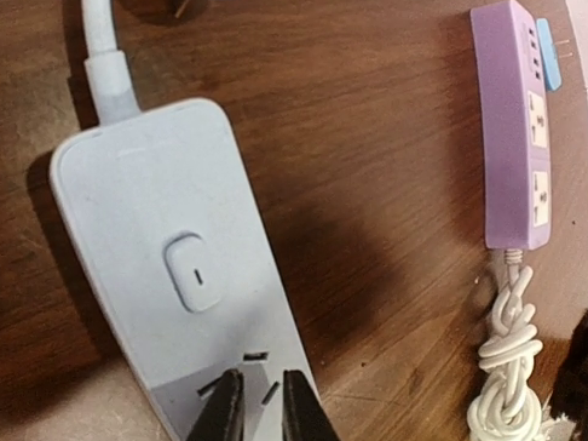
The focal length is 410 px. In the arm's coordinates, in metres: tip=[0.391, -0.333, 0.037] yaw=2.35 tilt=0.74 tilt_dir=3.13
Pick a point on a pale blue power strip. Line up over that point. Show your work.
Pale blue power strip: at (553, 79)
Going straight down, the gripper lands at: (250, 378)
Error right in the image ≈ 0.324 m
Error up in the image ≈ 0.153 m
Image right, in the arm's axes = (cos(yaw), sin(yaw)) = (cos(2.35), sin(2.35)) = (-0.703, 0.711)
Image up, in the arm's axes = (-sin(yaw), cos(yaw)) = (-0.711, -0.703)
Move = error right × image right + error up × image up = 0.324 × (-0.703, 0.711) + 0.153 × (-0.711, -0.703) = (-0.337, 0.123) m
Goal = tip + move = (0.391, -0.333) + (-0.337, 0.123) = (0.054, -0.210) m
Distance to move = √((-0.337)² + 0.123²) = 0.359 m
Lined up before moving (within 0.02 m)? 0.359 ≥ 0.02, so no
